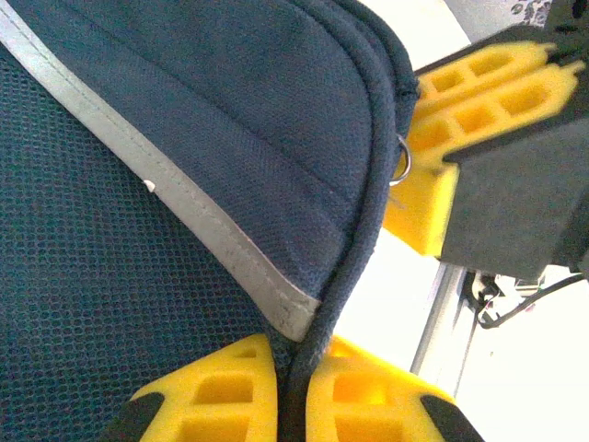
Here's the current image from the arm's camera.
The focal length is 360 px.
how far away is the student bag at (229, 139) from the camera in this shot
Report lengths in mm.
97
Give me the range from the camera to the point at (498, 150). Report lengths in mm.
85
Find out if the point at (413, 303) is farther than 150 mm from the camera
Yes
